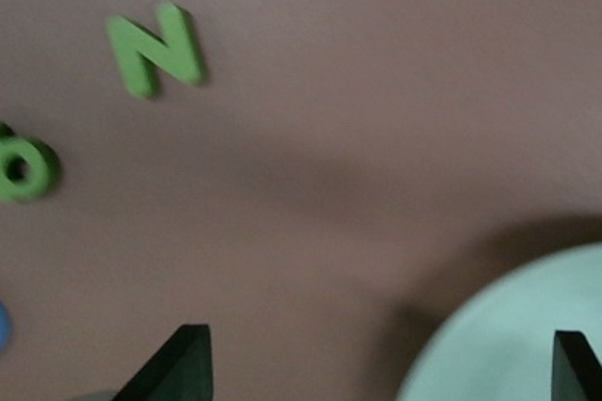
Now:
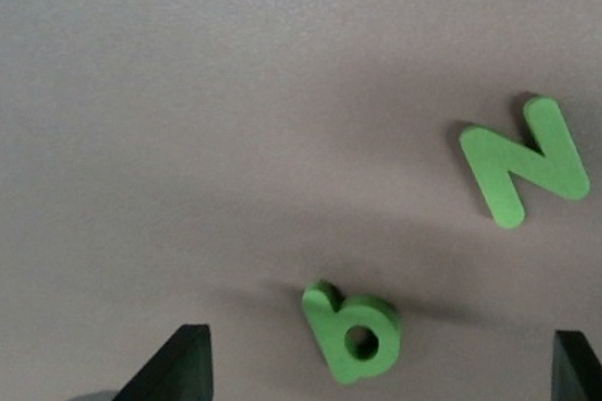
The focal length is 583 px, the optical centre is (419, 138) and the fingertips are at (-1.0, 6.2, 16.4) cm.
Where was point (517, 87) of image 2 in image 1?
out of view
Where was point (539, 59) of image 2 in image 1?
out of view
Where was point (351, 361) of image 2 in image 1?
[7, 183]
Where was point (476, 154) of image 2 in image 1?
[117, 38]
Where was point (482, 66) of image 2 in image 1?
out of view
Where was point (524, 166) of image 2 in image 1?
[150, 51]
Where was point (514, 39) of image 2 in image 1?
out of view
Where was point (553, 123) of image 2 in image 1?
[175, 23]
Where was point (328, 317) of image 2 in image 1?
out of view
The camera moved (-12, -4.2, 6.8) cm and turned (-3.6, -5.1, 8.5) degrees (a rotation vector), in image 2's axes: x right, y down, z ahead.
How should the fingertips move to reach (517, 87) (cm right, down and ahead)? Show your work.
Same point in image 1: out of view, so can't triangulate
Depth ~ 17.0 cm
Right of the camera = (x - centre x) * depth / focal length = (517 - 419) * 17.0 / 583 = 2.9 cm
Down from the camera = (y - centre y) * depth / focal length = (87 - 138) * 17.0 / 583 = -1.5 cm
From the fingertips = (right, down, depth) - fingertips = (2.9, -1.5, 17.0) - (-1.0, 6.2, 16.4) = (3.9, -7.7, 0.6) cm
Between the fingers? no
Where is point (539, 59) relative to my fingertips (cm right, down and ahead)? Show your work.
Same point in image 1: out of view, so can't triangulate
Depth ~ 16.8 cm
Right of the camera = (x - centre x) * depth / focal length = (539 - 419) * 16.8 / 583 = 3.5 cm
Down from the camera = (y - centre y) * depth / focal length = (59 - 138) * 16.8 / 583 = -2.3 cm
From the fingertips = (right, down, depth) - fingertips = (3.5, -2.3, 16.8) - (-1.0, 6.2, 16.4) = (4.5, -8.5, 0.4) cm
Between the fingers? no
